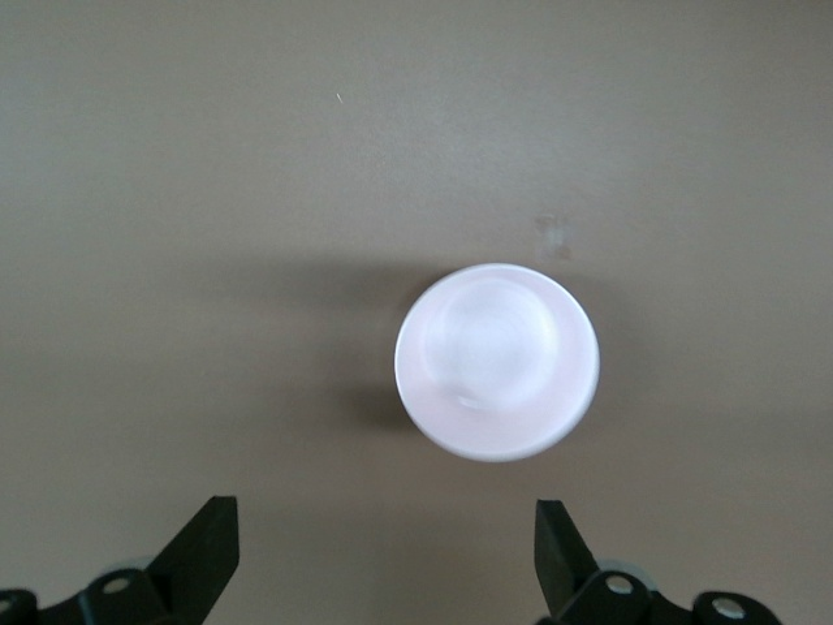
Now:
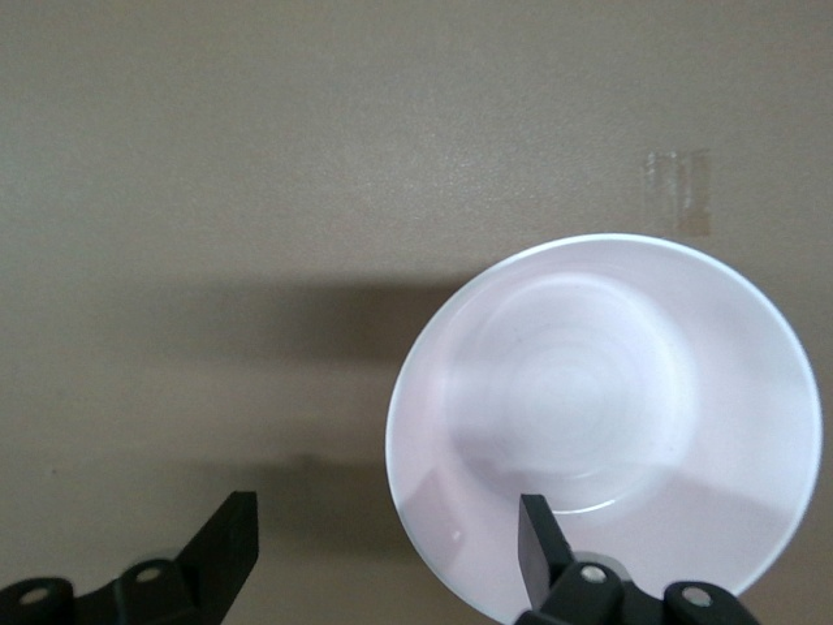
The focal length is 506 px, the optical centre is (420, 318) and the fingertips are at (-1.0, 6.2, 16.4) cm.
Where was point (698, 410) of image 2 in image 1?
[558, 352]
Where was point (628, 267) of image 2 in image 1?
[522, 279]
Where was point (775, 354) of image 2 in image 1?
[582, 330]
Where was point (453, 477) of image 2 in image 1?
[428, 382]
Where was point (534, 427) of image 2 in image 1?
[472, 358]
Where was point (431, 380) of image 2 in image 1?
[419, 331]
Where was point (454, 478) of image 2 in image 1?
[428, 383]
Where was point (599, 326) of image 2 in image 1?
[509, 305]
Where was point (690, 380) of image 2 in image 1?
[554, 336]
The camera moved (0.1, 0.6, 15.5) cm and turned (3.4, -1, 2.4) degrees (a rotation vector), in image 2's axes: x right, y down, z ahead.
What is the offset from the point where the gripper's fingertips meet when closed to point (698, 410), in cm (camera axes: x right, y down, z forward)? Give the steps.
Same point in image 1: (558, 352)
Lens distortion: small
Corrected for the turn = (558, 352) rotated by (-3.4, 1, -2.4) degrees = (570, 376)
Parallax in x = 570 - 698 = -128 px
Pixels from centre = 570 - 420 = 150 px
Depth = (focal length * move right - pixels from centre * move ahead) / parallax = (506 * 0.1 - 150 * 15.5) / (-128) = (50.6 - 2325) / (-128) = -2274.4 / (-128) = 17.8 cm
Right of the camera = (x - centre x) * depth / focal length = (698 - 420) * 17.8 / 506 = 9.8 cm
Down from the camera = (y - centre y) * depth / focal length = (410 - 318) * 17.8 / 506 = 3.2 cm
From the fingertips = (right, down, depth) - fingertips = (9.8, 3.2, 17.8) - (-1.0, 6.2, 16.4) = (10.8, -3.0, 1.4) cm
Between the fingers? no
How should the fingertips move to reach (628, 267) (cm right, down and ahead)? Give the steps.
Same point in image 1: (522, 279)
Lens distortion: small
Corrected for the turn = (522, 279) rotated by (-3.4, 1, -2.4) degrees = (530, 305)
Parallax in x = 530 - 628 = -98 px
Pixels from centre = 530 - 420 = 110 px
Depth = (focal length * move right - pixels from centre * move ahead) / parallax = (506 * 0.1 - 110 * 15.5) / (-98) = (50.6 - 1705) / (-98) = -1654.4 / (-98) = 16.9 cm
Right of the camera = (x - centre x) * depth / focal length = (628 - 420) * 16.9 / 506 = 6.9 cm
Down from the camera = (y - centre y) * depth / focal length = (267 - 318) * 16.9 / 506 = -1.7 cm
From the fingertips = (right, down, depth) - fingertips = (6.9, -1.7, 16.9) - (-1.0, 6.2, 16.4) = (7.9, -7.9, 0.5) cm
Between the fingers? no
